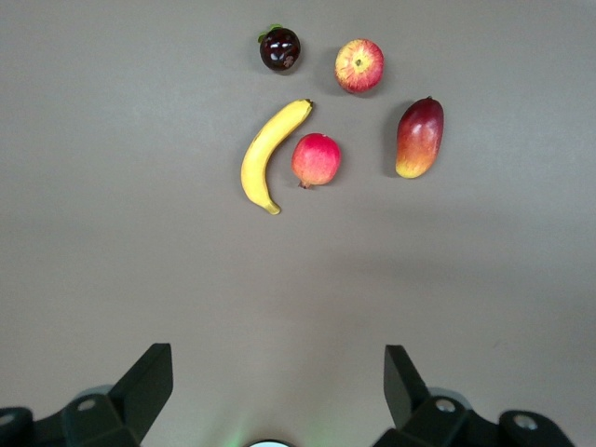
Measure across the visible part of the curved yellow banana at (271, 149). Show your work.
Physical size ~ 16.3 cm
Opposite edges: (255, 203), (286, 104)
Apparent size = sqrt((286 - 255)**2 + (203 - 104)**2) = 104 px
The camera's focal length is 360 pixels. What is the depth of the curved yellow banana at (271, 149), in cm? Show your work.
Distance = focal length * physical size / apparent size = 360 * 16.3 / 104 = 56.4 cm
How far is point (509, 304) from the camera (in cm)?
63.8
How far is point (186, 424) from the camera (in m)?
0.715
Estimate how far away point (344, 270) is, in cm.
63.7
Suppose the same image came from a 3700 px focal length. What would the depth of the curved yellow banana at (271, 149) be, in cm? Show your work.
Distance = focal length * physical size / apparent size = 3700 * 16.3 / 104 = 579.9 cm
